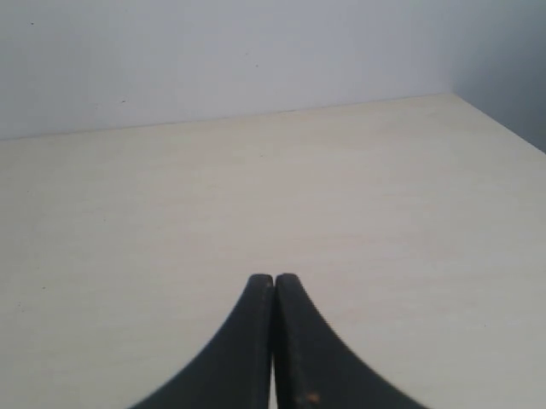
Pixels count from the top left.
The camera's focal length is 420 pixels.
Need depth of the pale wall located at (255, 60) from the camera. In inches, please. 25.7 in
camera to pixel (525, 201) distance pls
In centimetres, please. 46.5 cm
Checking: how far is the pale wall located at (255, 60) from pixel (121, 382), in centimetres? 49.5 cm
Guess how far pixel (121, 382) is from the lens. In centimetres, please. 29.9 cm
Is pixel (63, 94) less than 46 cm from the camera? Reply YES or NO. NO
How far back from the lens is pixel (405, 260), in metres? 0.392 m
